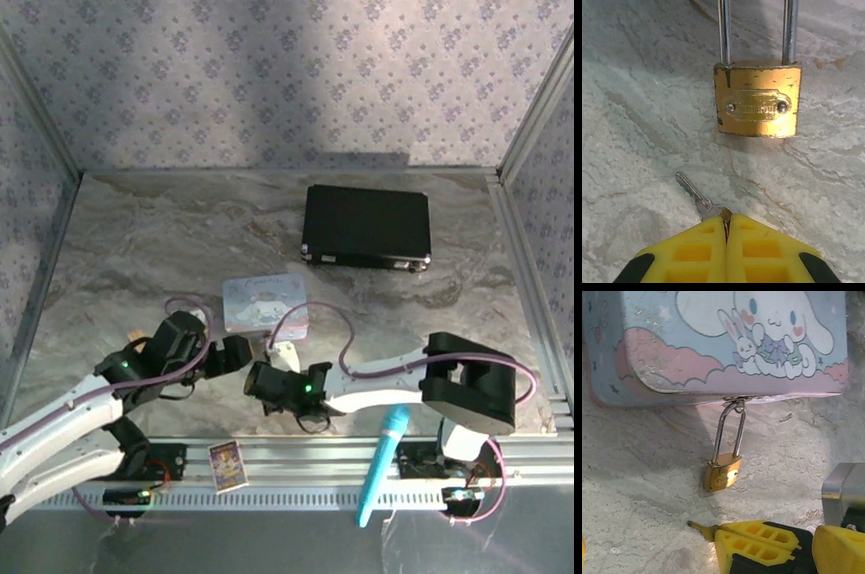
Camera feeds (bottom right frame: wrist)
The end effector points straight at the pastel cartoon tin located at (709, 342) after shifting 0.6cm right and 6.5cm up.
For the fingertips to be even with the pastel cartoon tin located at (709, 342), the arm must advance 5.5cm.
